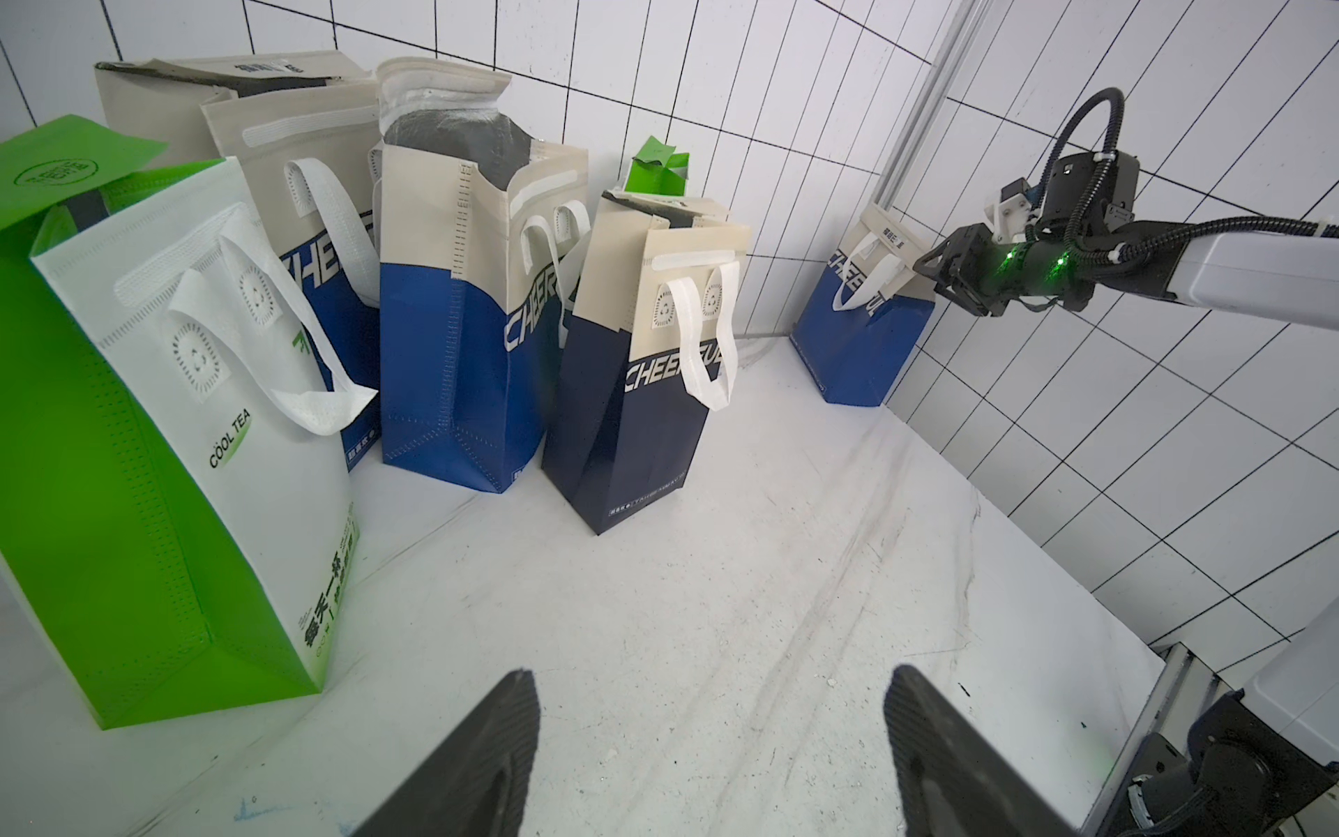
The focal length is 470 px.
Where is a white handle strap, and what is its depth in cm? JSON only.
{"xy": [314, 184], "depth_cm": 31.8}
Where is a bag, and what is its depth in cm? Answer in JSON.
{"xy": [648, 356], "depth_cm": 36.6}
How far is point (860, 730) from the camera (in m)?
0.399
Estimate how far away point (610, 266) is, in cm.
34.8
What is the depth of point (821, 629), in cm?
46.0
